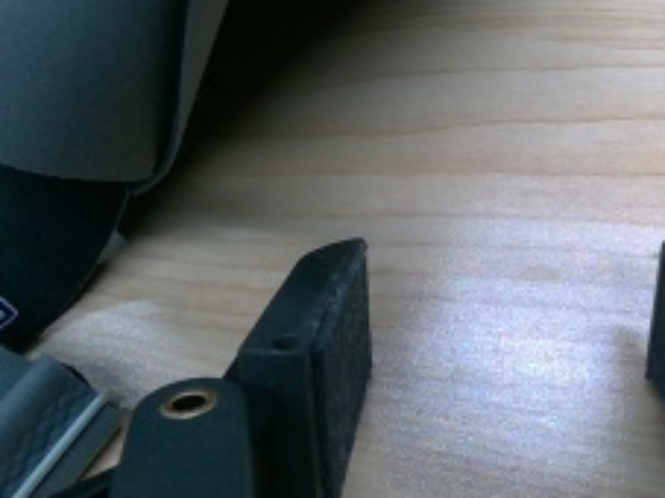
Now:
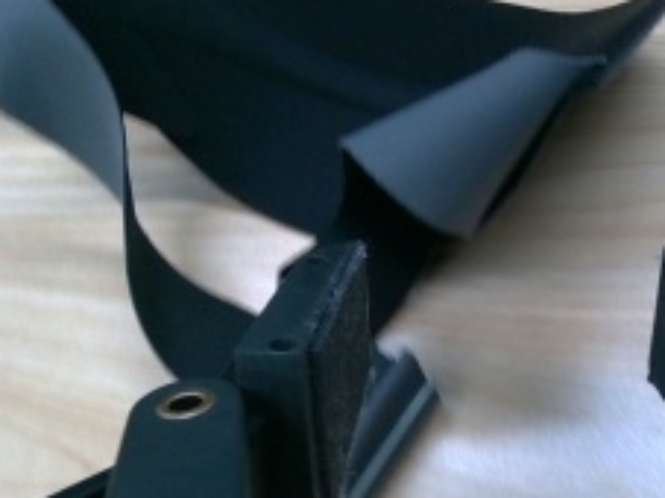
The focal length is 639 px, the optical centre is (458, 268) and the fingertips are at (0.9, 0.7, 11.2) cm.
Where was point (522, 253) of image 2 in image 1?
[280, 194]
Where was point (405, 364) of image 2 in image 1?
[44, 375]
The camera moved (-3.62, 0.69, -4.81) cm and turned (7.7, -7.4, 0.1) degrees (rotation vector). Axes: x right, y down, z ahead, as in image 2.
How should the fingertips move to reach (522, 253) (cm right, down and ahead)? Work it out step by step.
Match in image 1: (280, 194)
Lens distortion: small
Without the rotation = (280, 194) rotated by (-7.7, 7.4, -0.1) degrees = (367, 281)
Shift in x = 367 - 522 = -155 px
Pixels from centre = 367 - 458 = -91 px
Depth = (focal length × move right - pixels from centre × move ahead) / shift = (639 × (-3.62) - (-91) × (-4.81)) / (-155) = (-2313.18 - 437.71) / (-155) = -2750.89 / (-155) = 17.7 cm
Right of the camera = (x - centre x) × depth / focal length = (522 - 458) × 17.7 / 639 = 1.8 cm
Down from the camera = (y - centre y) × depth / focal length = (253 - 268) × 17.7 / 639 = -0.4 cm
Offset = (right, down, depth) - fingertips = (1.8, -0.4, 17.7) - (0.9, 0.7, 11.2) = (0.9, -1.1, 6.5) cm
Would closing now pinch that exact spot? no
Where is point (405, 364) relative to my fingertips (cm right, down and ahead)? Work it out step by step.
Match in image 1: (44, 375)
Lens distortion: small
Without the rotation = (44, 375) rotated by (-7.7, 7.4, -0.1) degrees = (143, 456)
Shift in x = 143 - 405 = -262 px
Pixels from centre = 143 - 458 = -315 px
Depth = (focal length × move right - pixels from centre × move ahead) / shift = (639 × (-3.62) - (-315) × (-4.81)) / (-262) = (-2313.18 - 1515.15) / (-262) = -3828.33 / (-262) = 14.6 cm
Right of the camera = (x - centre x) × depth / focal length = (405 - 458) × 14.6 / 639 = -1.2 cm
Down from the camera = (y - centre y) × depth / focal length = (364 - 268) × 14.6 / 639 = 2.2 cm
Offset = (right, down, depth) - fingertips = (-1.2, 2.2, 14.6) - (0.9, 0.7, 11.2) = (-2.1, 1.5, 3.4) cm
Would closing now pinch that exact spot? no
